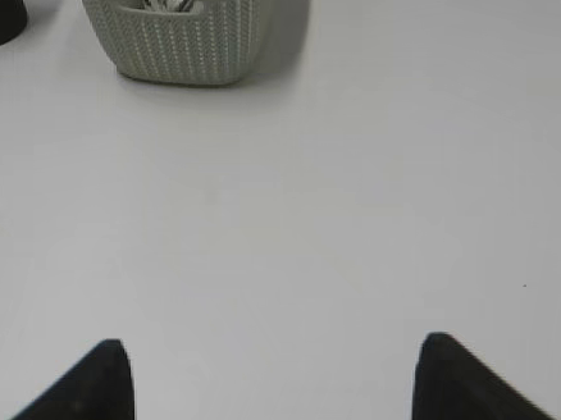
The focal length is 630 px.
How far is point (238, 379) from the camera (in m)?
0.364
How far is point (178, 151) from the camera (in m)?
0.480
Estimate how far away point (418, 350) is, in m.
0.375
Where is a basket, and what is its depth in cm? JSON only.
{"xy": [205, 46], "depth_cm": 48.7}
